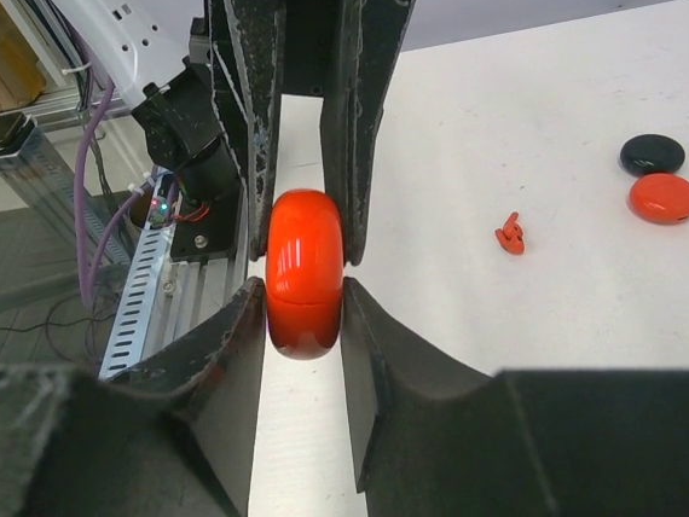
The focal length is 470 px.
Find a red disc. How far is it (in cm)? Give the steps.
Position in the image: (304, 268)
Edge pixels: (304, 190), (304, 359)
Apparent size = 359 - 190 = 169 px
Real size ≈ 4.6 cm
Distance from the camera = focal length · real size / apparent size = 470 · 4.6 / 169 = 12.8 cm
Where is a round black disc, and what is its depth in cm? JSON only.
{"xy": [648, 154], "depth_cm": 42.3}
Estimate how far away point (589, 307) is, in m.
0.36
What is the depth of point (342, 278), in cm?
12.7
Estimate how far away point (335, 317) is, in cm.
12.5
